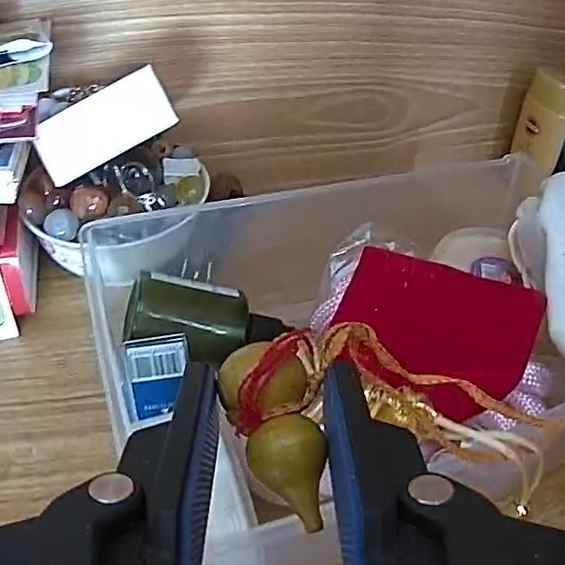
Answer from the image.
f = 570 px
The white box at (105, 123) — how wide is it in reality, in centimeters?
3.5 centimeters
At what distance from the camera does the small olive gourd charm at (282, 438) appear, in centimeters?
10.7 centimeters
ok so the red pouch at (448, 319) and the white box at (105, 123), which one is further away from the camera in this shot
The white box
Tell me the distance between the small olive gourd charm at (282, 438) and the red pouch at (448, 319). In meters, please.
0.119 meters
